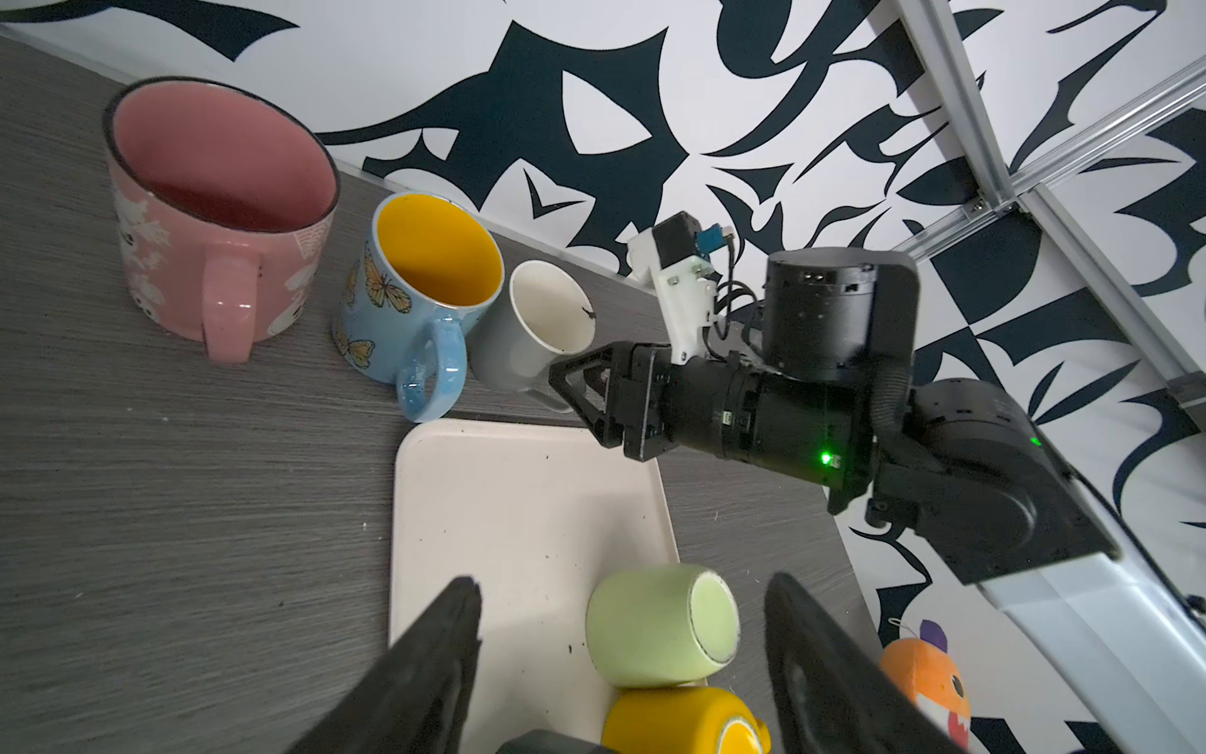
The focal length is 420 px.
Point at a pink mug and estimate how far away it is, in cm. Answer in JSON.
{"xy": [223, 176], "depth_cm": 24.1}
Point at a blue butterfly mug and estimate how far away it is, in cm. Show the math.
Pixel: (391, 325)
Opposite edges: (385, 383), (453, 204)
Size in pixels = sqrt((453 - 385)^2 + (383 - 204)^2) = 191 px
Real size ≈ 13.0 cm
Depth = focal length * real size / size in pixels = 420 * 13.0 / 191 = 28.6 cm
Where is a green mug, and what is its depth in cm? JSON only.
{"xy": [663, 624], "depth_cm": 30.0}
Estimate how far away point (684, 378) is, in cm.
25.7
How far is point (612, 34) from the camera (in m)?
0.374
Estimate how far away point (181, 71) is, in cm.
31.9
